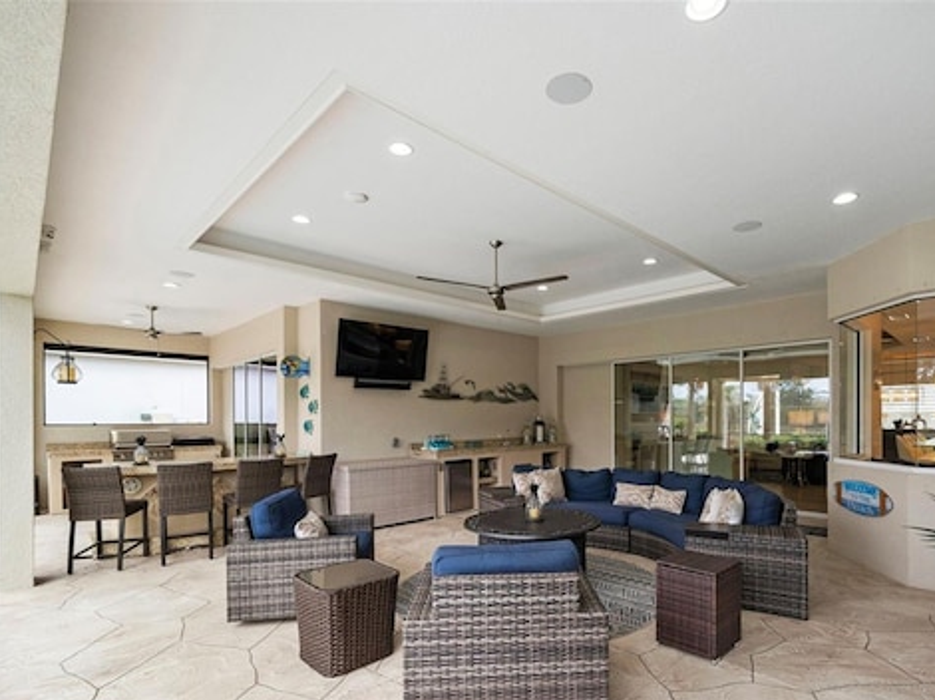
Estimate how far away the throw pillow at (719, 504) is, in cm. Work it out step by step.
Endpoints: (700, 514), (744, 514)
Actual size ≈ 37.7 cm
Size in the image = 744 - 700 = 44 px
Focal length ≈ 520 px
Depth = focal length · actual size / size in the image = 520 · 37.7 / 44 = 445.5 cm
